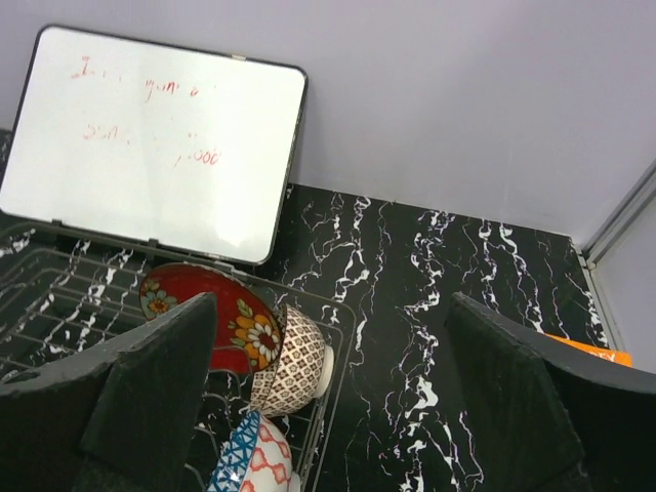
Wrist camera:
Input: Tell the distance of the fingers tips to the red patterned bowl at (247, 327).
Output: 0.294 metres
